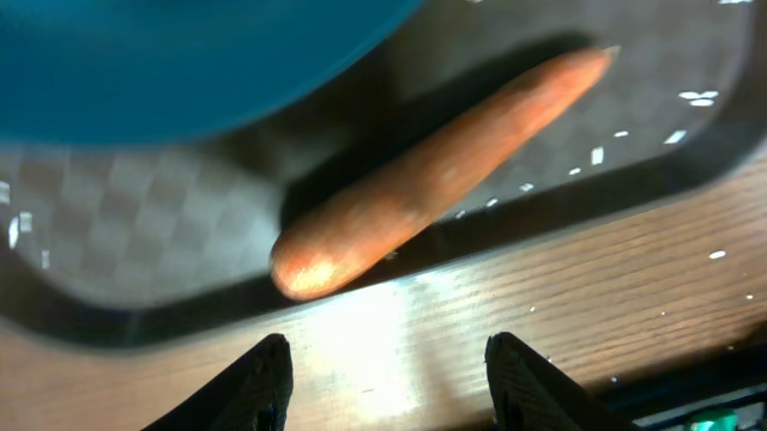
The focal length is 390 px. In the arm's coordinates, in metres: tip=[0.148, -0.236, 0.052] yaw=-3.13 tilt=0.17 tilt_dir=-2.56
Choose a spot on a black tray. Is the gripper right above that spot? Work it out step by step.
Black tray: at (134, 269)
Going straight down, the gripper lands at: (367, 280)
Gap right in the picture ≈ -0.084 m
Gap up in the picture ≈ -0.005 m (measured in the arm's xy plane; from this camera angle, the point appears above the landing spot)
Picture right, in the arm's axes = (cos(yaw), sin(yaw)) = (cos(-3.13), sin(-3.13)) = (-1.000, -0.012)
Picture up, in the arm's axes = (-sin(yaw), cos(yaw)) = (0.012, -1.000)
Move = gap right × picture right + gap up × picture up = -0.084 × (-1.000, -0.012) + (-0.005) × (0.012, -1.000) = (0.084, 0.006) m
Goal = tip + move = (0.148, -0.236) + (0.084, 0.006) = (0.232, -0.230) m
Length of the move = √(0.084² + 0.006²) = 0.084 m
Lined up (within 0.02 m)? 0.084 ≥ 0.02, so no
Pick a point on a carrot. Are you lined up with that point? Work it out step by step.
Carrot: at (385, 208)
Going straight down, the gripper lands at: (367, 280)
Gap right in the picture ≈ 0.005 m
Gap up in the picture ≈ 0.025 m
Picture right, in the arm's axes = (cos(yaw), sin(yaw)) = (cos(-3.13), sin(-3.13)) = (-1.000, -0.012)
Picture up, in the arm's axes = (-sin(yaw), cos(yaw)) = (0.012, -1.000)
Move = gap right × picture right + gap up × picture up = 0.005 × (-1.000, -0.012) + 0.025 × (0.012, -1.000) = (-0.005, -0.025) m
Goal = tip + move = (0.148, -0.236) + (-0.005, -0.025) = (0.143, -0.261) m
Length of the move = √((-0.005)² + (-0.025)²) = 0.025 m
Lined up (within 0.02 m)? 0.025 ≥ 0.02, so no
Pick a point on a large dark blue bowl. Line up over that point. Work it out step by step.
Large dark blue bowl: at (128, 71)
Going straight down, the gripper lands at: (367, 280)
Gap right in the picture ≈ -0.069 m
Gap up in the picture ≈ 0.065 m
Picture right, in the arm's axes = (cos(yaw), sin(yaw)) = (cos(-3.13), sin(-3.13)) = (-1.000, -0.012)
Picture up, in the arm's axes = (-sin(yaw), cos(yaw)) = (0.012, -1.000)
Move = gap right × picture right + gap up × picture up = -0.069 × (-1.000, -0.012) + 0.065 × (0.012, -1.000) = (0.070, -0.064) m
Goal = tip + move = (0.148, -0.236) + (0.070, -0.064) = (0.218, -0.300) m
Length of the move = √(0.070² + (-0.064)²) = 0.095 m
Lined up to begin with (within 0.02 m)? 0.095 ≥ 0.02, so no
